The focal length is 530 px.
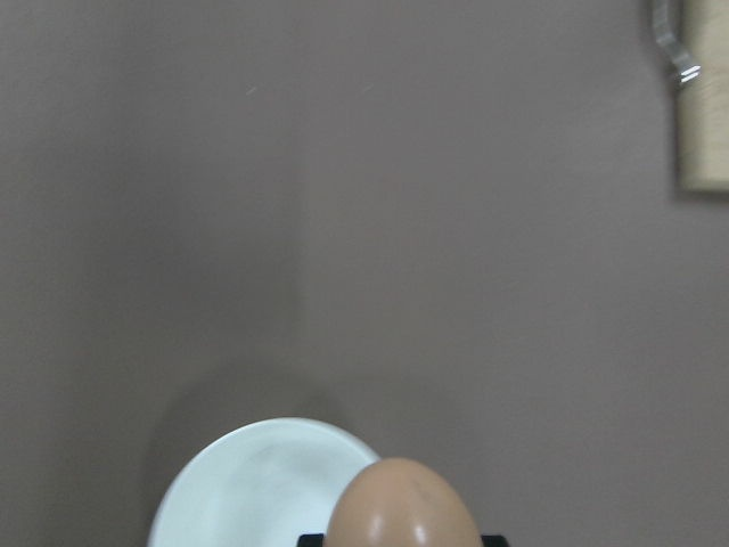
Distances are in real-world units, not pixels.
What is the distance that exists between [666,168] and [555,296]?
0.351 feet

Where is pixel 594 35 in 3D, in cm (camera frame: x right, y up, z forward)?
(14.6, 15.3, 33.6)

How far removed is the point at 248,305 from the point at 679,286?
25.5 cm

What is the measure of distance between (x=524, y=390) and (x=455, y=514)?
17.2 centimetres

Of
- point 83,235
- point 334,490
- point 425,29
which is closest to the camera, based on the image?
point 334,490

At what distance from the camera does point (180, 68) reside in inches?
12.97

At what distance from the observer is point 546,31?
0.34 meters

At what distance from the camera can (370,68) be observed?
332 millimetres

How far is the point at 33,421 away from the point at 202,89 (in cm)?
21.6

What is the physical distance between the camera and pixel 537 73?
0.33 metres

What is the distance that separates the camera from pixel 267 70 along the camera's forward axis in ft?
1.08

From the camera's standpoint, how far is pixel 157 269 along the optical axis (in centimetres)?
31.0

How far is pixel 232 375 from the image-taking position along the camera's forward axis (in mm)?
301

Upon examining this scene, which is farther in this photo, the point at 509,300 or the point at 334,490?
the point at 509,300

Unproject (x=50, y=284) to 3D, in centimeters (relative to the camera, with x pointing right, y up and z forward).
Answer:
(-18.3, -0.4, 30.7)

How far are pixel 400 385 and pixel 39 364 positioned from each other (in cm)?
20.5

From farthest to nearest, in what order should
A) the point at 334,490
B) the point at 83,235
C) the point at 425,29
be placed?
the point at 425,29, the point at 83,235, the point at 334,490

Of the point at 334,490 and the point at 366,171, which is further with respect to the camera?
the point at 366,171

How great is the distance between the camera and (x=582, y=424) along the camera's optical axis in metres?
0.30

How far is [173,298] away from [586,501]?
26.1 cm

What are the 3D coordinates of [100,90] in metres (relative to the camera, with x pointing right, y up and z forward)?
(-0.163, 0.115, 0.326)

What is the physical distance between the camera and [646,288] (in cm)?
31.5

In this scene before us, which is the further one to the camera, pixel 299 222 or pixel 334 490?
pixel 299 222
